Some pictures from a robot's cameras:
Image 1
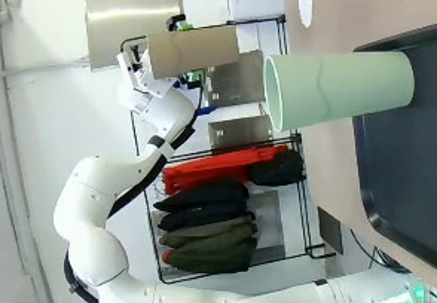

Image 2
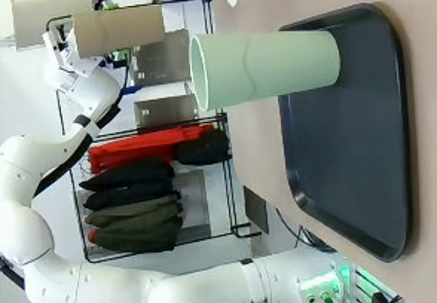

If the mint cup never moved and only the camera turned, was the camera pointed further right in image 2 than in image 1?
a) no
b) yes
b
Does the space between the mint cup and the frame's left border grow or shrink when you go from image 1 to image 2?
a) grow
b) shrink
b
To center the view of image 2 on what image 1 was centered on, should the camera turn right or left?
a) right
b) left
b
